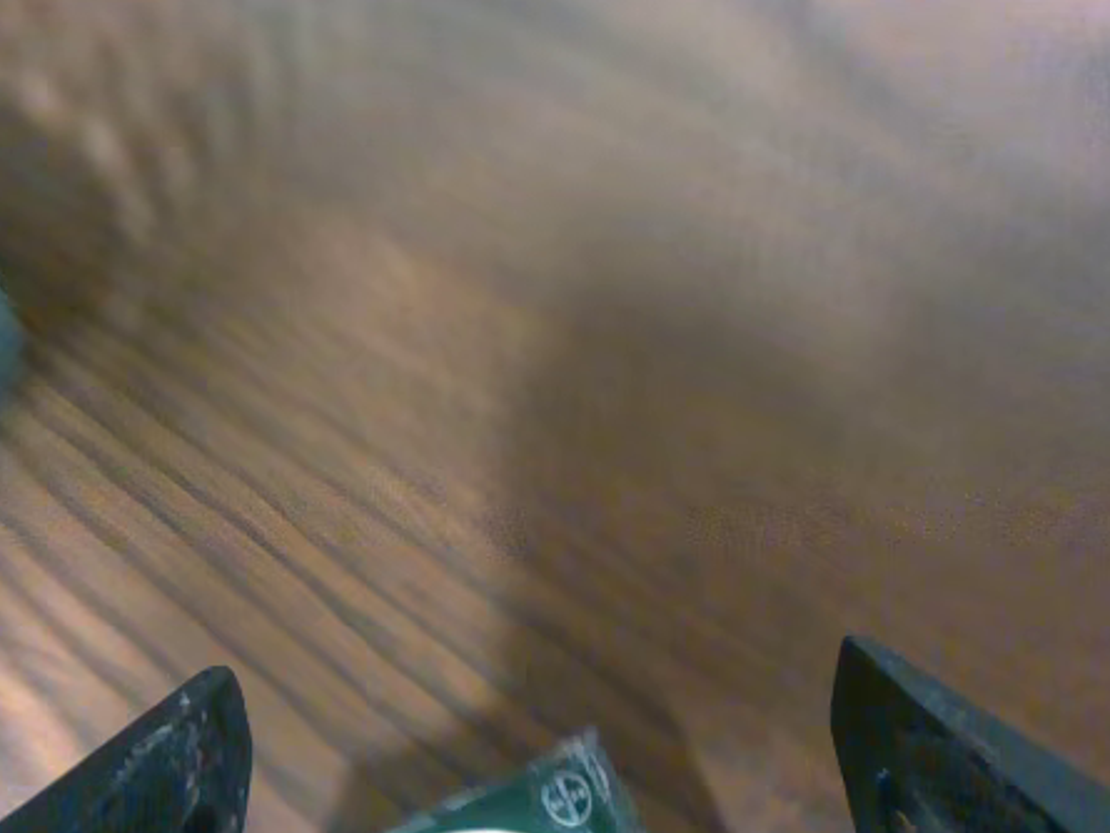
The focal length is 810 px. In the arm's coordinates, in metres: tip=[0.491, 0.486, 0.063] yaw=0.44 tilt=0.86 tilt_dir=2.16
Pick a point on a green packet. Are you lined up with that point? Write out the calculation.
Green packet: at (535, 831)
Going straight down, the gripper lands at: (560, 746)
Offset right in the picture: about -0.005 m
Offset up in the picture: about -0.012 m
Picture right, in the arm's axes = (cos(yaw), sin(yaw)) = (cos(0.44), sin(0.44)) = (0.905, 0.426)
Picture up, in the arm's axes = (-sin(yaw), cos(yaw)) = (-0.426, 0.905)
Move = offset right * picture right + offset up * picture up = -0.005 * (0.905, 0.426) + (-0.012) * (-0.426, 0.905) = (0.001, -0.013) m
Goal = tip + move = (0.491, 0.486) + (0.001, -0.013) = (0.492, 0.473) m
Length of the move = sqrt(0.001^2 + (-0.013)^2) = 0.013 m
Lined up (within 0.02 m)? 0.013 < 0.02, so yes
